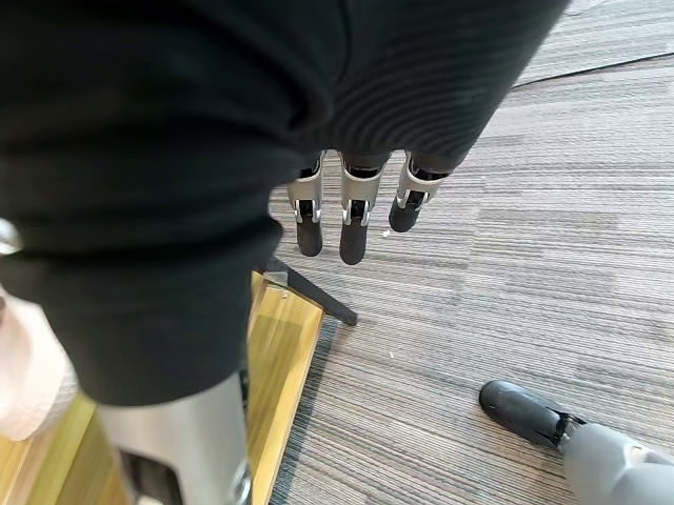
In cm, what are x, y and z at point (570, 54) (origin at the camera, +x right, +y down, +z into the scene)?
(50.1, -43.4, 64.9)

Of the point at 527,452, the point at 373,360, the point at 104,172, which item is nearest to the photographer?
the point at 104,172

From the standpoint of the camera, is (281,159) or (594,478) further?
(594,478)

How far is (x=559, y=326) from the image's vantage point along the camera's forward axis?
1.622ft

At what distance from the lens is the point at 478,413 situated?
19.60 inches

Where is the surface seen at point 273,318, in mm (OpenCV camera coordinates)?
(-100, 100, 577)

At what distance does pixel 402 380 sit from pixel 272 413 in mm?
232

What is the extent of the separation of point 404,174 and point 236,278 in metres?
0.096

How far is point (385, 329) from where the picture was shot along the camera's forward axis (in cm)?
60.9

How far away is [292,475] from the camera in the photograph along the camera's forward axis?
0.587 metres

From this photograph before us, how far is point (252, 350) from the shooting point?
0.572 metres

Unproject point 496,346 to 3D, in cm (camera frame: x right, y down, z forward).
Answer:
(27.6, 13.7, 52.0)

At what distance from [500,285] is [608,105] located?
401mm

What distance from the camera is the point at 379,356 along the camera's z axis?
0.595 m

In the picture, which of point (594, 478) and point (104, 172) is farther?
point (594, 478)

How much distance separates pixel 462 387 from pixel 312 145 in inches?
21.81

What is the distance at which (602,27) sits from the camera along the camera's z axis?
63.6 centimetres

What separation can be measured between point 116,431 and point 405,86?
7.7cm

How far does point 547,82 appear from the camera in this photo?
65.1cm

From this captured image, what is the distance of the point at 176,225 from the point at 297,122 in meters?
0.025

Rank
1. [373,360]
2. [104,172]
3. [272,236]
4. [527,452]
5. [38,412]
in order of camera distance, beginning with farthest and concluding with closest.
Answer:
[373,360]
[527,452]
[38,412]
[272,236]
[104,172]

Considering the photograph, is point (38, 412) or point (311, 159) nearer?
point (311, 159)

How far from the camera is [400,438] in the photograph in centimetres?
53.1
